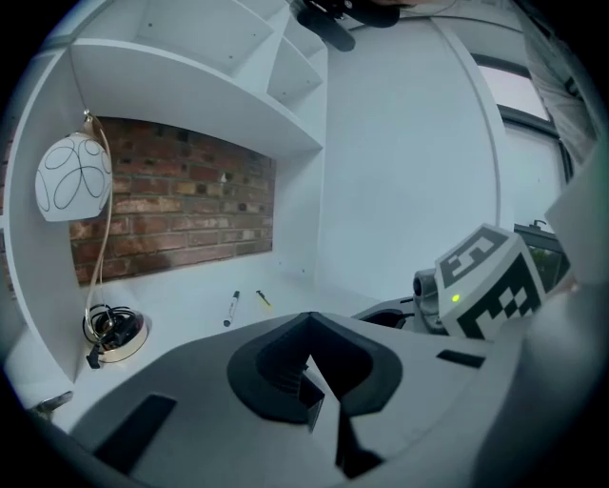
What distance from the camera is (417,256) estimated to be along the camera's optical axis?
38.2cm

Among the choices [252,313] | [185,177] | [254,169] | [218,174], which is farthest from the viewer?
[254,169]

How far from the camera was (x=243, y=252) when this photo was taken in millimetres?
611

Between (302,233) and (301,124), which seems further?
(302,233)

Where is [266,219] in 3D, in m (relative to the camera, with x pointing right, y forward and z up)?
(-0.195, 0.695, 0.111)

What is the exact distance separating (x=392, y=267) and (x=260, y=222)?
0.58 metres

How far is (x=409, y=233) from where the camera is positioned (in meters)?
0.39

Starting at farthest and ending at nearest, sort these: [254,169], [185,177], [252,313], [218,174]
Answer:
1. [254,169]
2. [218,174]
3. [185,177]
4. [252,313]

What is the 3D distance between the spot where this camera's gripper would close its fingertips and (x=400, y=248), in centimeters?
41.2

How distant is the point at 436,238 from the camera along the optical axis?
0.35 m

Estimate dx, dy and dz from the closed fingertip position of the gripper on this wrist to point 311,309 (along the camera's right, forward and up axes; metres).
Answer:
(0.006, 0.261, -0.130)

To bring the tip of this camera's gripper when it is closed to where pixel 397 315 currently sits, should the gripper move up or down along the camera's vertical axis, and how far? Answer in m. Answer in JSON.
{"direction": "down", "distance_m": 0.022}

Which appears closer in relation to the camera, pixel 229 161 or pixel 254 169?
pixel 229 161

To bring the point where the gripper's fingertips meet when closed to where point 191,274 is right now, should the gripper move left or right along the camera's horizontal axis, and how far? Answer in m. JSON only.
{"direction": "left", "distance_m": 0.367}

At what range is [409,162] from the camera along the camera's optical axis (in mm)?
366

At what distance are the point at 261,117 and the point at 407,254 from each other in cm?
57.8

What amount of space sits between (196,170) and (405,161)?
697mm

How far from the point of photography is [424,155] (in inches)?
13.38

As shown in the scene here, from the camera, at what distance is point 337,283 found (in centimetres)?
52.6

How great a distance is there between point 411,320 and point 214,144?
0.69m

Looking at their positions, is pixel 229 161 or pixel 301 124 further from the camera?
pixel 229 161

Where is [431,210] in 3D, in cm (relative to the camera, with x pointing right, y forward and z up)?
(38.4, 35.6, 9.8)

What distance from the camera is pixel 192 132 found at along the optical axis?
34.5cm

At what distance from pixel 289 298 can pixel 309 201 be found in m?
0.35

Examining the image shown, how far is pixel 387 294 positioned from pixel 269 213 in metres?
0.62

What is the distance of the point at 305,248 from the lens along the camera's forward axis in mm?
562

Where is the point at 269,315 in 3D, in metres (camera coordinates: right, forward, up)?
(-0.091, 0.331, -0.182)
